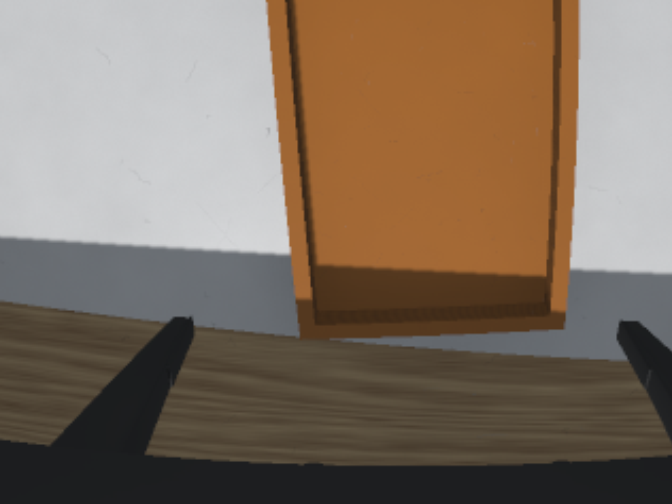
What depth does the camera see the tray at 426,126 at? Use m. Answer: Roughly 0.268 m from the viewpoint.
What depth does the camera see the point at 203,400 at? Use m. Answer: Roughly 0.339 m from the viewpoint.
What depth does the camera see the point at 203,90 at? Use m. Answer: Roughly 0.271 m from the viewpoint.
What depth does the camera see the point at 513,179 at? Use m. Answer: Roughly 0.275 m from the viewpoint.
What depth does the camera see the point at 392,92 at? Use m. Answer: Roughly 0.264 m from the viewpoint.
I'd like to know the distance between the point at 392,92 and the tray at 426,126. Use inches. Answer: Somewhere around 0.8 in.
